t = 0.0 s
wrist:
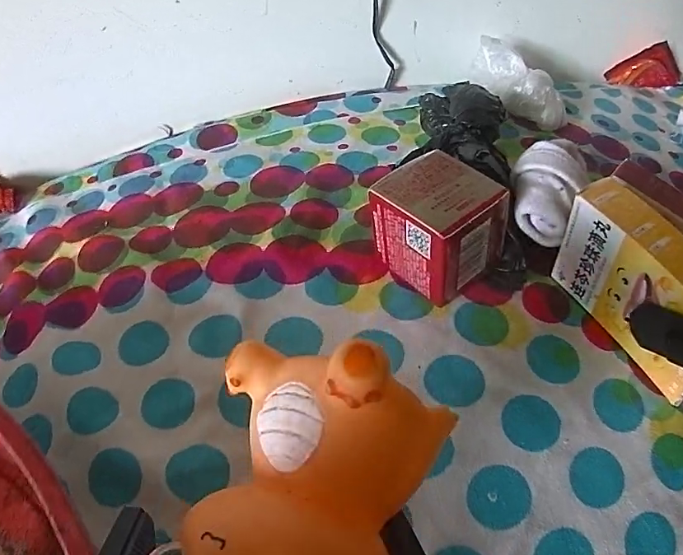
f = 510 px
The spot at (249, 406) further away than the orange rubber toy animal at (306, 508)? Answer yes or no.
Yes.
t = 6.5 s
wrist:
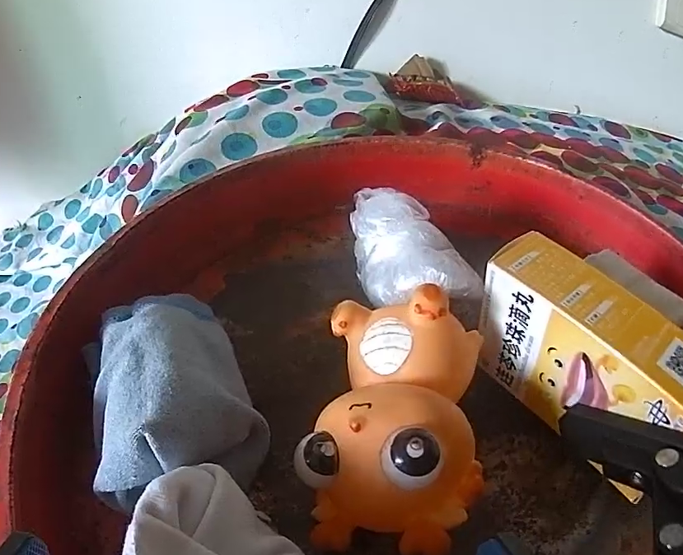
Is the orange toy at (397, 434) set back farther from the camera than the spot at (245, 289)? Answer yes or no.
No.
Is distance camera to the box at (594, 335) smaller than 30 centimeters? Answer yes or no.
Yes.
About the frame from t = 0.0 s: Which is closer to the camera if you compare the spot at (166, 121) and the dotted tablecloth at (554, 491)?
the dotted tablecloth at (554, 491)
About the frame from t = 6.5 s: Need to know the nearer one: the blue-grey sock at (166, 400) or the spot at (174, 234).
That's the blue-grey sock at (166, 400).
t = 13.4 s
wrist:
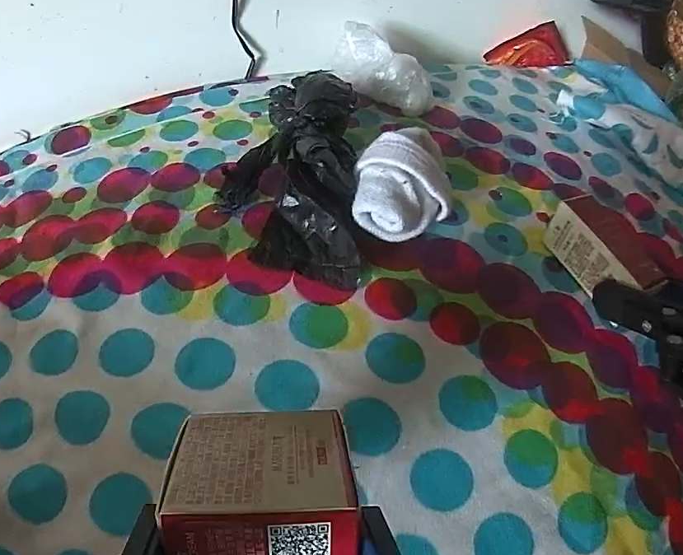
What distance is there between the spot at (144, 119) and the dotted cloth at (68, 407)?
That's roughly 20.7 centimeters.
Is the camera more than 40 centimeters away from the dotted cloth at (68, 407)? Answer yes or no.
No.
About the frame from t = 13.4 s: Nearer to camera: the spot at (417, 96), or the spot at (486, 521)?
the spot at (486, 521)
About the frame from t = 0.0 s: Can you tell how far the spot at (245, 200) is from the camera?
About 28.3 centimeters.
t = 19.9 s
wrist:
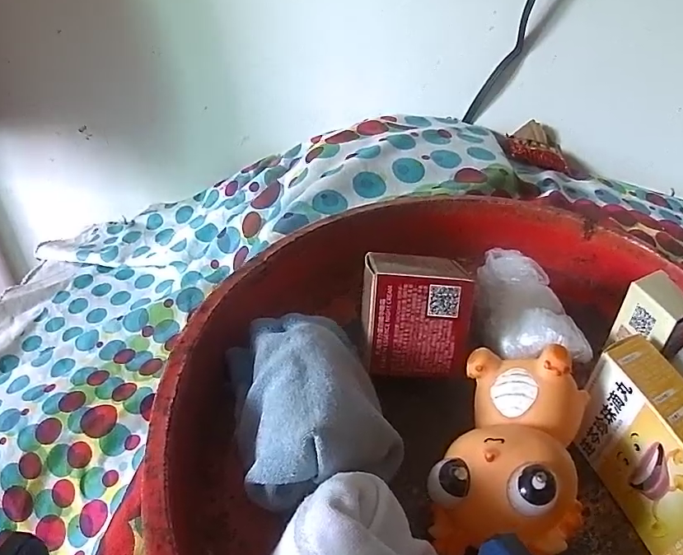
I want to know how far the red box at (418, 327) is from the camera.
It's 20.6 centimeters away.
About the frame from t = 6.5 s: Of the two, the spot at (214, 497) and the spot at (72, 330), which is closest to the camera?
Closer: the spot at (214, 497)
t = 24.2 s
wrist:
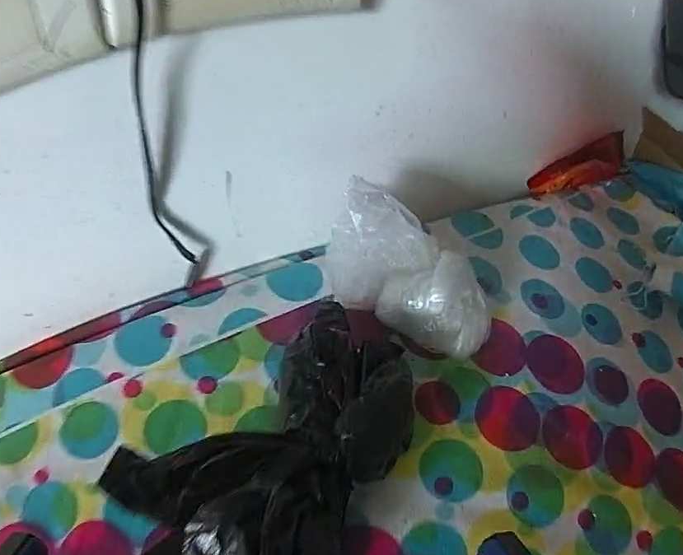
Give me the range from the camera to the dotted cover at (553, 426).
It's roughly 18.8 centimeters from the lens.
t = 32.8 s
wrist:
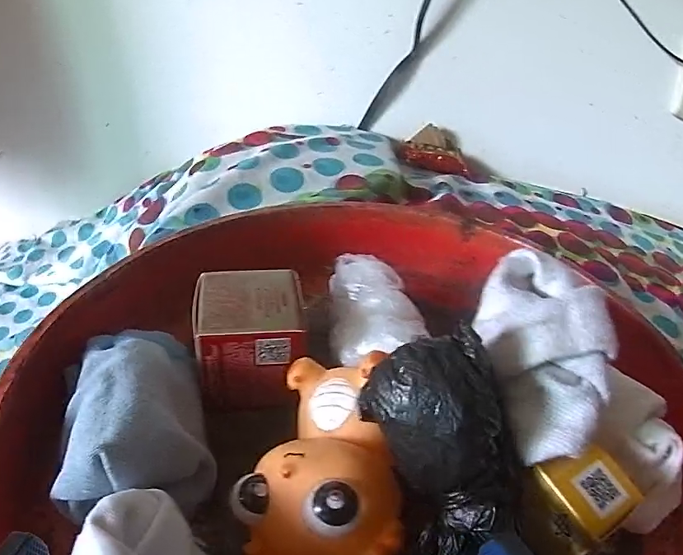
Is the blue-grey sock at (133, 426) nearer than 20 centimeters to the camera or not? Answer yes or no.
Yes.
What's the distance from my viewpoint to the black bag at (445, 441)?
About 13.2 centimeters.
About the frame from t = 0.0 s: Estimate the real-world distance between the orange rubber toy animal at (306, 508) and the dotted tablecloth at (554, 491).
I'd say 11.6 centimeters.
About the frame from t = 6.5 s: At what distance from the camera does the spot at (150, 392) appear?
Looks like 14.0 centimeters.
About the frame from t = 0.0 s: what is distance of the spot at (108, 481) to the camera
Estimated at 17.1 centimeters.
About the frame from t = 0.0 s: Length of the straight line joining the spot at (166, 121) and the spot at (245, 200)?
~11.4 centimeters
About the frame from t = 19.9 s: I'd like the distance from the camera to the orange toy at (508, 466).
14.7 centimeters.
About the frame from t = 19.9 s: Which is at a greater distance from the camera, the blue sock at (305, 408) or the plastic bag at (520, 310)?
The plastic bag sits farther back.
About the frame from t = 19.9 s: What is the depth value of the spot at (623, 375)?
Roughly 17.4 centimeters.
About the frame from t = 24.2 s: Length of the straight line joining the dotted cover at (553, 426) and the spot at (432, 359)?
approx 5.8 centimeters
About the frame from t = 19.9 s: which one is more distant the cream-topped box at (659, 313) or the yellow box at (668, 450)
The cream-topped box is the more distant one.
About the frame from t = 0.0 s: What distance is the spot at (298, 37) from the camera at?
32.4 centimeters, roughly.
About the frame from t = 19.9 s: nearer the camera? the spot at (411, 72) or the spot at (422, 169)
The spot at (422, 169) is closer to the camera.
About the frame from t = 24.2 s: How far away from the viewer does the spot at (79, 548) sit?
The depth is 13.6 centimeters.
